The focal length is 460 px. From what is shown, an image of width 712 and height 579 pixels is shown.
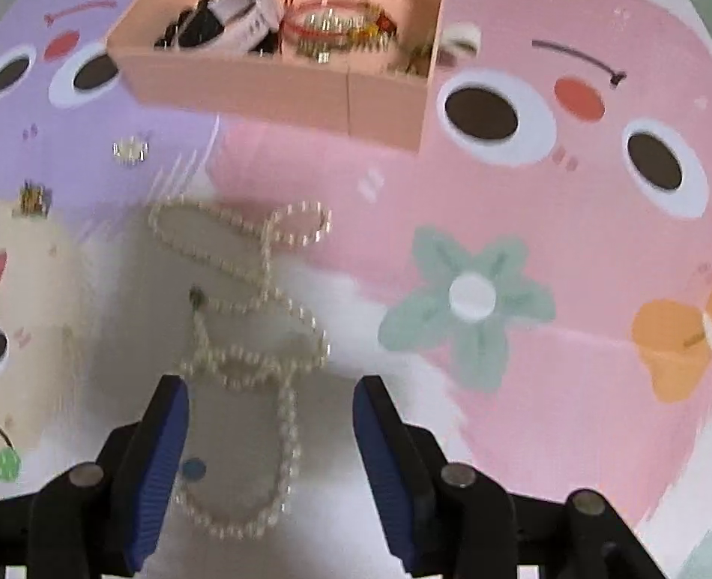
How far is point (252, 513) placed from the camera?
16.2 cm

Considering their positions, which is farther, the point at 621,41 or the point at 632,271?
the point at 621,41

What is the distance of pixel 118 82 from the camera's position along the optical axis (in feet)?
0.793

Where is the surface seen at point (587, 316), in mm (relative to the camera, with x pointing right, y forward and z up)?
(107, 190, -13)

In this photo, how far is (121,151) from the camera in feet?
0.719

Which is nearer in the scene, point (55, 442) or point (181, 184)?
point (55, 442)

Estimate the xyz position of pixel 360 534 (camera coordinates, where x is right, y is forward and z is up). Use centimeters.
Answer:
(0.5, 16.0, -9.4)

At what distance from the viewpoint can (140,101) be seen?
0.759ft

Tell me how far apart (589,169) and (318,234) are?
149 mm

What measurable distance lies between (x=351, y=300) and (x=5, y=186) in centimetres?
22.3

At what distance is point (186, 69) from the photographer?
19.7cm

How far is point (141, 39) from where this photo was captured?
0.727ft

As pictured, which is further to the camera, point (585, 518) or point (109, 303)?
point (109, 303)

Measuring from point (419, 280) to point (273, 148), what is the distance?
98 millimetres

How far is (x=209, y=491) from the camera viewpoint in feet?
0.539

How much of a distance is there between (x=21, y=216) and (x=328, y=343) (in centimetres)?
19.0

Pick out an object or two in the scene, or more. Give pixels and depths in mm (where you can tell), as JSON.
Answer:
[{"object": "gold brooch", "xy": [34, 199], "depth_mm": 197}, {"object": "pearl necklace", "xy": [260, 320]}, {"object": "round pendant", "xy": [130, 148], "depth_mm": 219}, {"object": "pink tray", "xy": [268, 97], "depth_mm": 206}, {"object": "table", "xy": [605, 217], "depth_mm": 208}]

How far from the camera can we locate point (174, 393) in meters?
0.103
